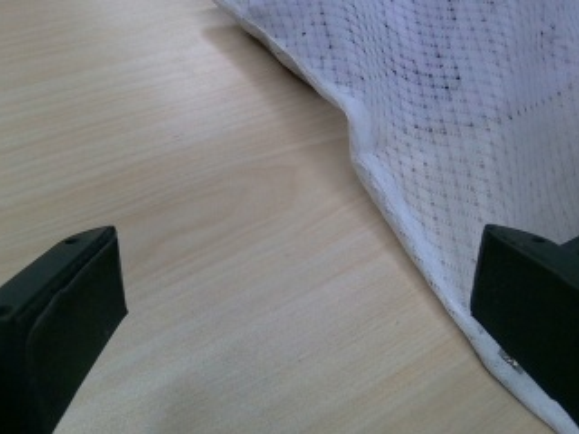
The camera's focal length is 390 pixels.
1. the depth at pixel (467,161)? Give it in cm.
21.3 cm.
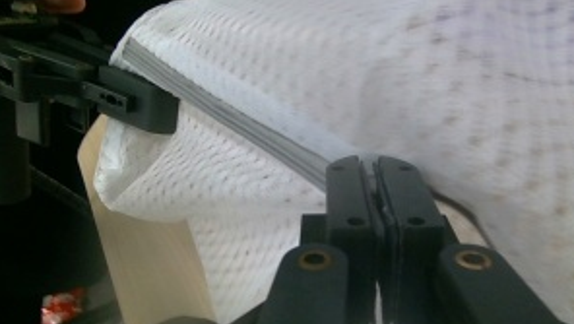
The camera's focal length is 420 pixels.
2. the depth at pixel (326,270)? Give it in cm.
6.5 cm.
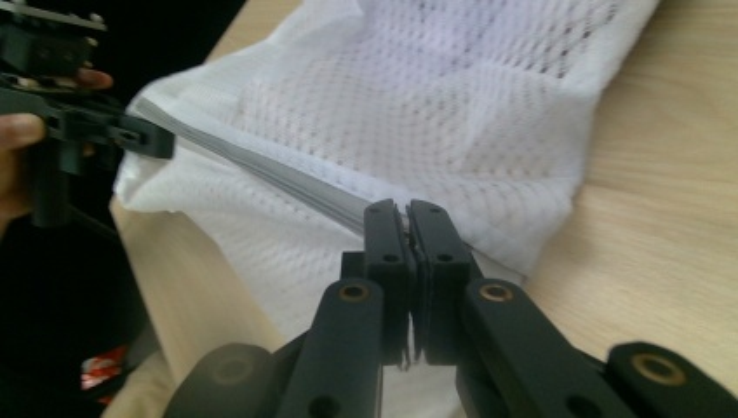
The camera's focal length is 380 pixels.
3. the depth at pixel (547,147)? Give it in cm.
15.0 cm.
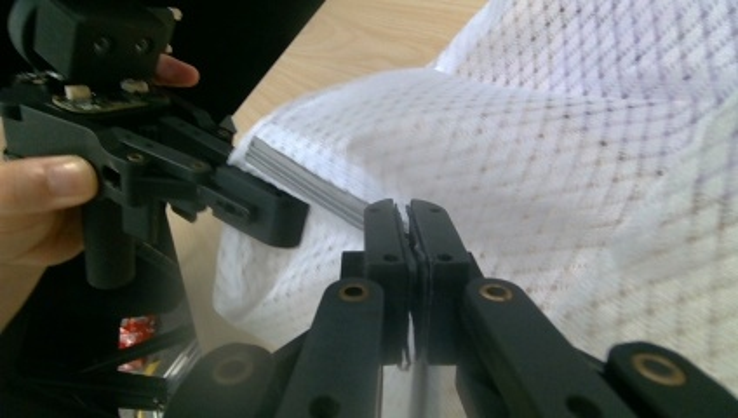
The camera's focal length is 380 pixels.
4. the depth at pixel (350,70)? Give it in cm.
30.7 cm.
